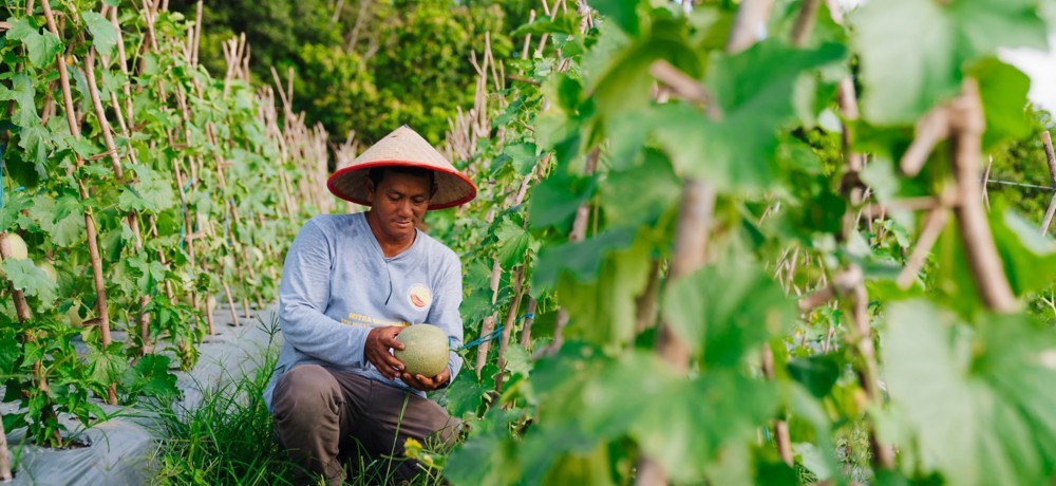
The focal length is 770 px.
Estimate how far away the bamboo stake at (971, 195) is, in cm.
72.2
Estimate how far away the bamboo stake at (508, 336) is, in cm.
227.5
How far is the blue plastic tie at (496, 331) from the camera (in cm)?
250.2
